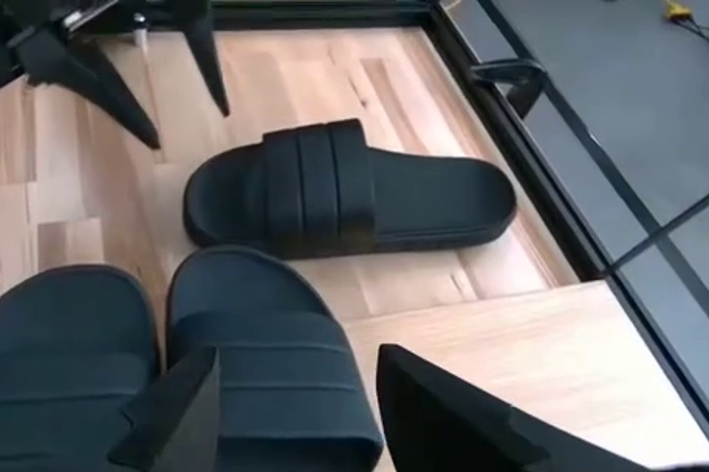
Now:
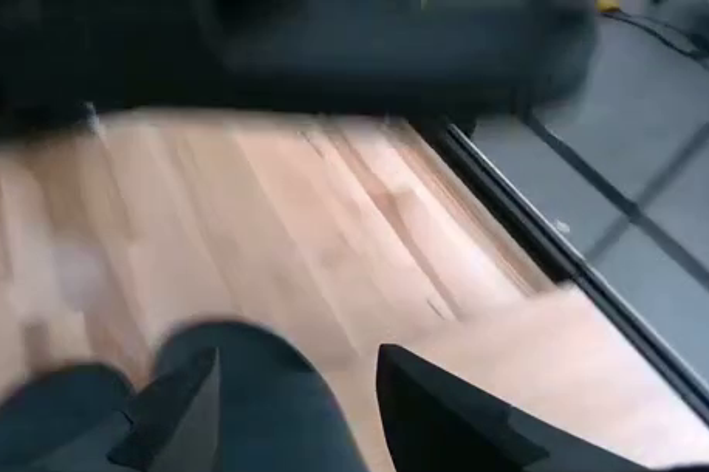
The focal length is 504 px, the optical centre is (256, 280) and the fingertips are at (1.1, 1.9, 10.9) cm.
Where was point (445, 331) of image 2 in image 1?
[465, 306]
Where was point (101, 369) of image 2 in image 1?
[113, 275]
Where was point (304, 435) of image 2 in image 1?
[317, 375]
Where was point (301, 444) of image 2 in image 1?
[312, 383]
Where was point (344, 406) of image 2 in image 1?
[357, 355]
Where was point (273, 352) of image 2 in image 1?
[293, 290]
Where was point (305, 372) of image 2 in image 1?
[322, 315]
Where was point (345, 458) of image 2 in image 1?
[354, 404]
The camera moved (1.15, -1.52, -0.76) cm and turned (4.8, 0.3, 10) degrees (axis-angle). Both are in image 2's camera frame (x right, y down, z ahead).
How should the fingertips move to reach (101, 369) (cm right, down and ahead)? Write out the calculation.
Same point in image 1: (113, 275)
Lens distortion: small
Without the rotation = (113, 275) rotated by (-4.8, -0.3, -10) degrees = (114, 342)
Shift in y = 342 - 369 = -27 px
Pixels from centre = 342 - 280 = 62 px
Depth = (focal length × move down - pixels from centre × move ahead) / shift = (504 × (-1.52) - 62 × (-0.76)) / (-27) = (-766.08 - (-47.12)) / (-27) = -718.96 / (-27) = 26.6 cm
Right of the camera = (x - centre x) × depth / focal length = (101 - 256) × 26.6 / 504 = -8.2 cm
Down from the camera = (y - centre y) × depth / focal length = (369 - 280) × 26.6 / 504 = 4.7 cm
Offset = (right, down, depth) - fingertips = (-8.2, 4.7, 26.6) - (1.1, 1.9, 10.9) = (-9.3, 2.8, 15.7) cm
Would the fingertips close on that exact spot? no
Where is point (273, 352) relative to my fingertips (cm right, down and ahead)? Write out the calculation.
Same point in image 1: (293, 290)
Lens distortion: small
Without the rotation = (293, 290) rotated by (-4.8, -0.3, -10) degrees = (295, 326)
Shift in y = 326 - 352 = -26 px
Pixels from centre = 326 - 280 = 46 px
Depth = (focal length × move down - pixels from centre × move ahead) / shift = (504 × (-1.52) - 46 × (-0.76)) / (-26) = (-766.08 - (-34.96)) / (-26) = -731.12 / (-26) = 28.1 cm
Right of the camera = (x - centre x) × depth / focal length = (273 - 256) × 28.1 / 504 = 0.9 cm
Down from the camera = (y - centre y) × depth / focal length = (352 - 280) × 28.1 / 504 = 4.0 cm
Offset = (right, down, depth) - fingertips = (0.9, 4.0, 28.1) - (1.1, 1.9, 10.9) = (-0.2, 2.1, 17.2) cm
Would the fingertips close on that exact spot? no
